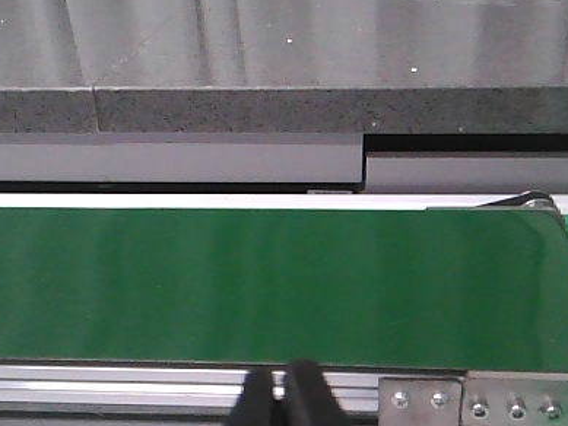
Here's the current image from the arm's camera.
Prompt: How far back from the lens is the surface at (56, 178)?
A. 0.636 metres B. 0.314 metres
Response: A. 0.636 metres

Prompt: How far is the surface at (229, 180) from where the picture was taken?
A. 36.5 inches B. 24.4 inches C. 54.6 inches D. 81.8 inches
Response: B. 24.4 inches

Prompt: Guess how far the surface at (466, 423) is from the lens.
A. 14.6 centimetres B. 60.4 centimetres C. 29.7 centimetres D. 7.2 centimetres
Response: C. 29.7 centimetres

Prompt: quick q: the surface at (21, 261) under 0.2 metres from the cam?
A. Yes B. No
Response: B. No

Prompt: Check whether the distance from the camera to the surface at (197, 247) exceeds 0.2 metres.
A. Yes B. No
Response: A. Yes

